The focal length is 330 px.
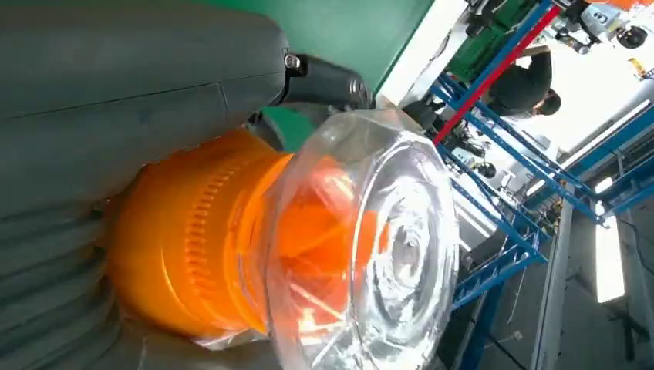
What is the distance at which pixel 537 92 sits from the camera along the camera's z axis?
248.0cm

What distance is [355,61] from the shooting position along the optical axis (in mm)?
542

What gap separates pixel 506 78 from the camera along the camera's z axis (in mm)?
2498
